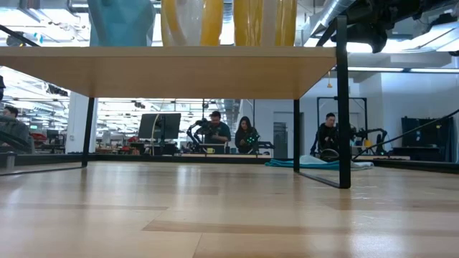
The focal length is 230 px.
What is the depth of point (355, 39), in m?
0.470
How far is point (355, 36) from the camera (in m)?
0.472
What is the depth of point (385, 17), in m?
0.444
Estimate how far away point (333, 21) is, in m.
0.440
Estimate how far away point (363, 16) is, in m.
0.405
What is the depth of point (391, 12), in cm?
40.1
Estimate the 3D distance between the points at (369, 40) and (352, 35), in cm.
3.4
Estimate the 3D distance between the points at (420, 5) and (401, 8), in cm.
2.7
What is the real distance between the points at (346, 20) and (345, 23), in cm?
0.6
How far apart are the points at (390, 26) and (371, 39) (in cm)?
3.7
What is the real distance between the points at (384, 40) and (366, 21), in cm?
5.1
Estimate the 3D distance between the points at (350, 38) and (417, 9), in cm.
10.9
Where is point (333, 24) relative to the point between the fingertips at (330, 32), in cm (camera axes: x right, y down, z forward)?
-0.8, -0.4, -3.0
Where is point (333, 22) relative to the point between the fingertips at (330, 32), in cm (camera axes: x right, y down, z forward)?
-0.7, -0.7, -3.0
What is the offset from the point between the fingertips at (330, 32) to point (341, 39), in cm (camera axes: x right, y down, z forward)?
2.8, 0.9, 1.0
